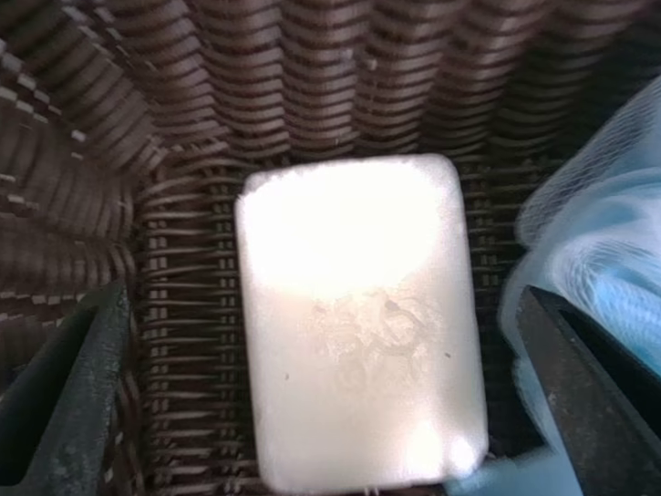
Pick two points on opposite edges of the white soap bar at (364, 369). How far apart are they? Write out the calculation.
Actual span: about 10.3 cm
Edges: (345, 159), (376, 488)
Span in the image = sqrt((376 - 345)^2 + (488 - 159)^2) = 330 px
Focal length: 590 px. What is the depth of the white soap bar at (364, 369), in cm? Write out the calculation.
Depth = focal length * actual span / span in the image = 590 * 10.3 / 330 = 18.4 cm
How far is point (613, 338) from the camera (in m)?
0.107
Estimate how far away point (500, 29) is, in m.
0.143
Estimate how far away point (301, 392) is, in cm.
18.0
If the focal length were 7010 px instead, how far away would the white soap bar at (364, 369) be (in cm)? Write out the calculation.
Depth = focal length * actual span / span in the image = 7010 * 10.3 / 330 = 218.8 cm
